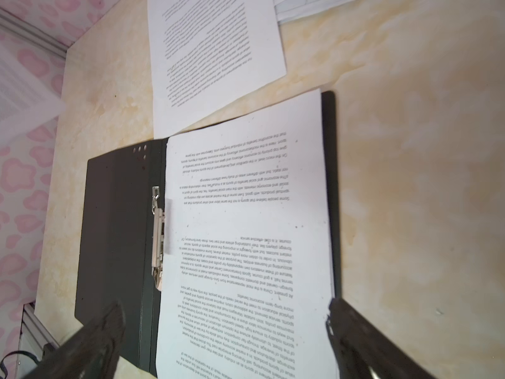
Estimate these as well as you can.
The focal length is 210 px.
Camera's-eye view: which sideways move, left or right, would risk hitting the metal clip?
Left.
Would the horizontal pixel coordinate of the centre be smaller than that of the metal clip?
No.
